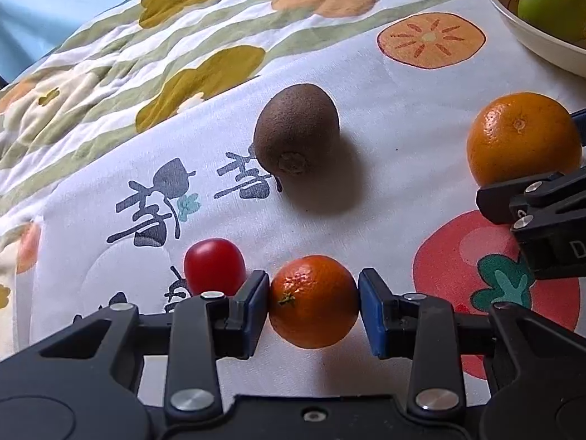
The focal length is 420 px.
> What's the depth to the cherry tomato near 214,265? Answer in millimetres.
Around 184 mm
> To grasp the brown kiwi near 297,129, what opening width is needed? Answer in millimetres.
Around 50 mm
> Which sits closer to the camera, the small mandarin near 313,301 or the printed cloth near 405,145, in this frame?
The small mandarin
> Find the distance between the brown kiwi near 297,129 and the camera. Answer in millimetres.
Around 222 mm
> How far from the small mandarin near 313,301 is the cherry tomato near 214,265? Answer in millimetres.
Around 64 mm
